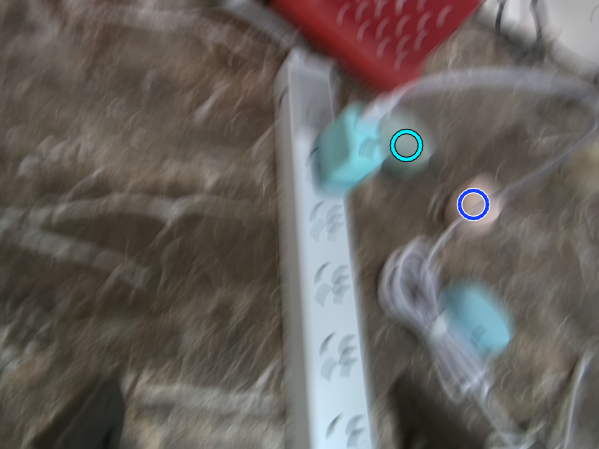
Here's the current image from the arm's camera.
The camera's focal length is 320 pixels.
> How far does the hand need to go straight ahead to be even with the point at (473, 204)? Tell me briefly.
Something like 8.6 inches.
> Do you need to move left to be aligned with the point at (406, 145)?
no
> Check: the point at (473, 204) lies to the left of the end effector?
no
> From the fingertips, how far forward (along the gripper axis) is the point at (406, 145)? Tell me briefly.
Looks like 9.3 inches.
